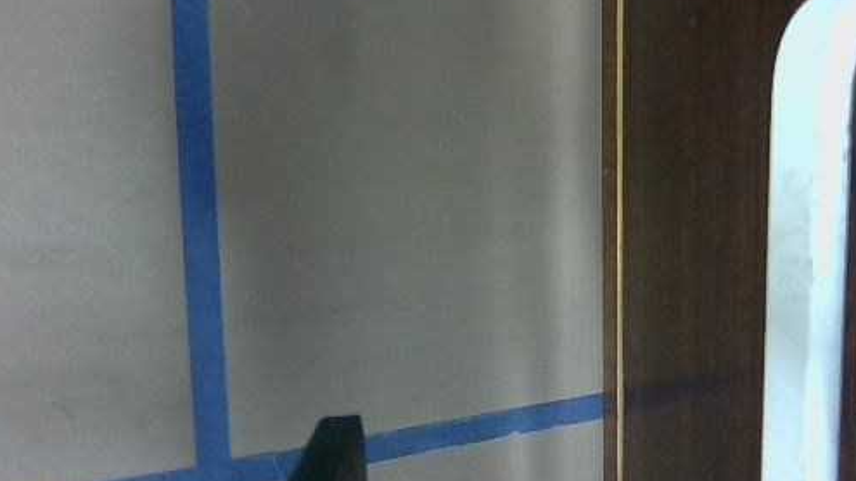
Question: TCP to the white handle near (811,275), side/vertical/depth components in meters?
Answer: Right: 0.034 m, then up: 0.037 m, then back: 0.019 m

